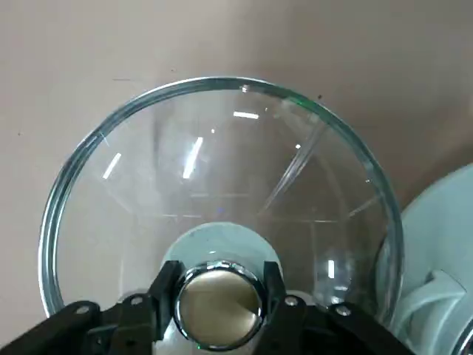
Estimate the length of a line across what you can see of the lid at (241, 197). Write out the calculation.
Real span: about 22.2 cm
Endpoints: (51, 193), (394, 202)
Span in pixels = sqrt((394 - 51)^2 + (202 - 193)^2) = 343 px
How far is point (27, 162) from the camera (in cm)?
30.0
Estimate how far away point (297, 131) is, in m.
0.225
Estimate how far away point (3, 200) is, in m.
0.315
